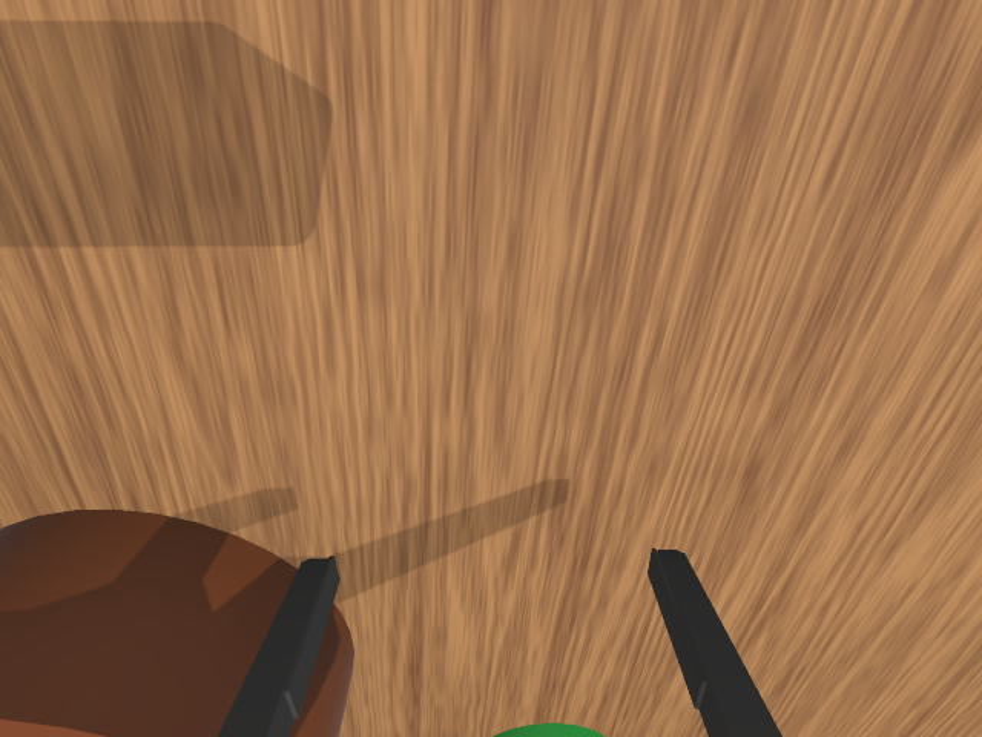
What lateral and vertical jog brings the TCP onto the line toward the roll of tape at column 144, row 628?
Approximately 7.4 cm left and 1.8 cm down.
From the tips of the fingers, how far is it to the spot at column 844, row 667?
About 15.6 cm straight-line.
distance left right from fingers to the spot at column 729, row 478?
6.1 cm right, approximately.
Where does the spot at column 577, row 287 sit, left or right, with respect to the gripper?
Right, that's it.
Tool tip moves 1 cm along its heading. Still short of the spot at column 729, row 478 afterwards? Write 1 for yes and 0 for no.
1
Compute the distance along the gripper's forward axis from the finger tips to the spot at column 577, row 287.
It's 2.8 cm.
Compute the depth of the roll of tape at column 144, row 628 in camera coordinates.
The roll of tape at column 144, row 628 sits about 10.5 cm away.
